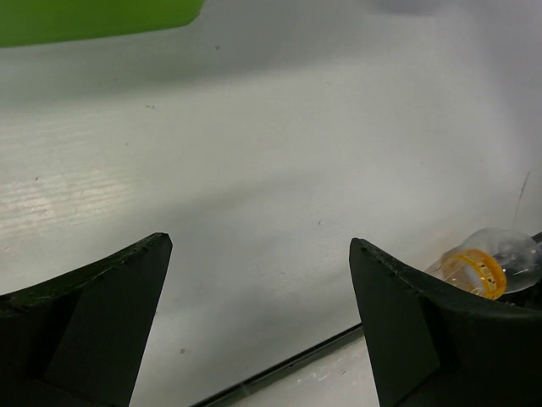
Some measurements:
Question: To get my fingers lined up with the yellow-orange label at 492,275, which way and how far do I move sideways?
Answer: 22.6 cm to the right

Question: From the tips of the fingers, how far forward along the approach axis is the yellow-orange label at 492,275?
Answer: 7.5 cm

